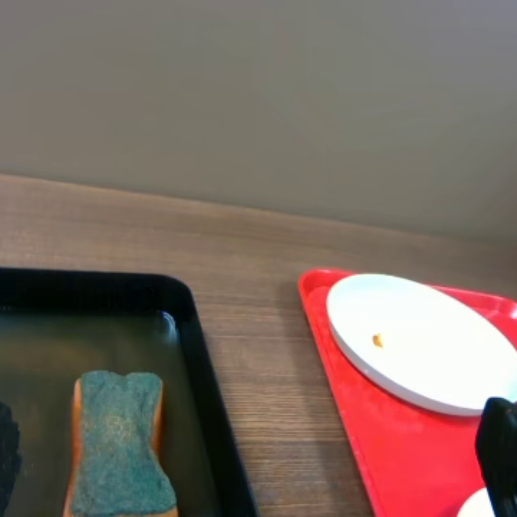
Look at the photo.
(1) If the camera had to face away from the plate near [415, 339], which way would it rotate, left or right? Return JSON.
Solution: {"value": "left"}
(2) If the gripper's shell got scuffed by the green-faced orange sponge near [119, 486], which side, right or left in the camera's view, would the scuff least likely be on? Return JSON.
Solution: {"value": "right"}
